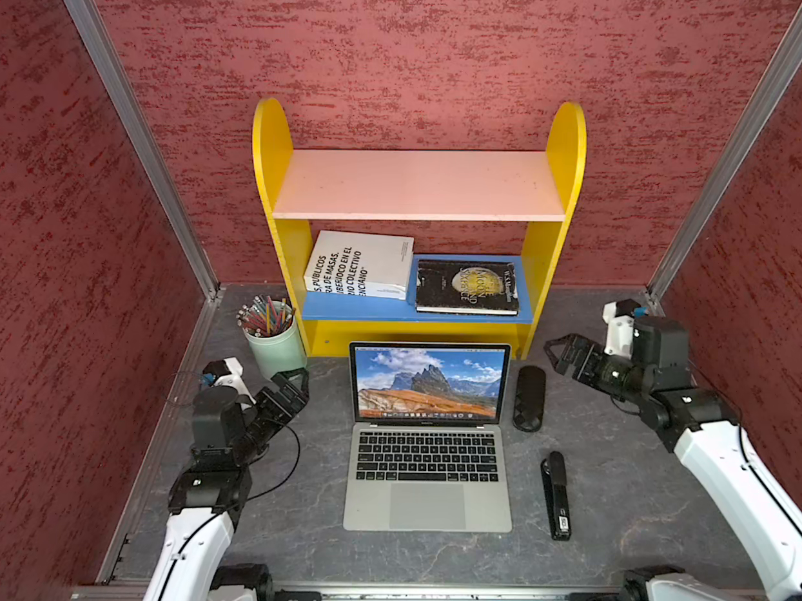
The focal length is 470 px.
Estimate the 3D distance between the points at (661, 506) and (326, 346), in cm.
75.8
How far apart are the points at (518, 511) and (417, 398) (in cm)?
28.3
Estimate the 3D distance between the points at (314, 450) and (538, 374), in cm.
51.3
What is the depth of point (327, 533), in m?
0.844
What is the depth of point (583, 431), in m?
0.981
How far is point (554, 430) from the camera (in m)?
0.977
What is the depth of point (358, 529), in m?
0.837
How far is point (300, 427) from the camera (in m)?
0.976
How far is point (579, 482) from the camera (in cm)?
90.6
